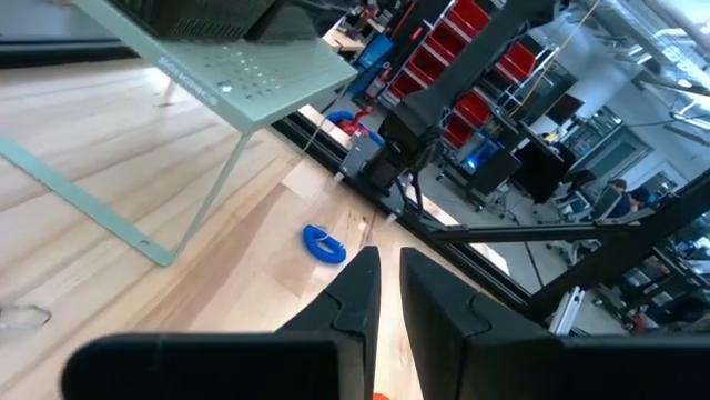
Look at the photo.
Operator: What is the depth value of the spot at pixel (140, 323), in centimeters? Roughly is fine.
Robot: 24 centimeters.
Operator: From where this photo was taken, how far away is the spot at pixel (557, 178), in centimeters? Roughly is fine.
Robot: 363 centimeters.
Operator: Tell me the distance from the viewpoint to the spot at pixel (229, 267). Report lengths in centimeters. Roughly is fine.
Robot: 32 centimeters.
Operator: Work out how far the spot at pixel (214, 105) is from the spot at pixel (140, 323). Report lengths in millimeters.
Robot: 156 millimeters.
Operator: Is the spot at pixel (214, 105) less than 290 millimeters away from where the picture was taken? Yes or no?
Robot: Yes.
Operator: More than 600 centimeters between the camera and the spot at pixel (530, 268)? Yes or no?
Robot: No.
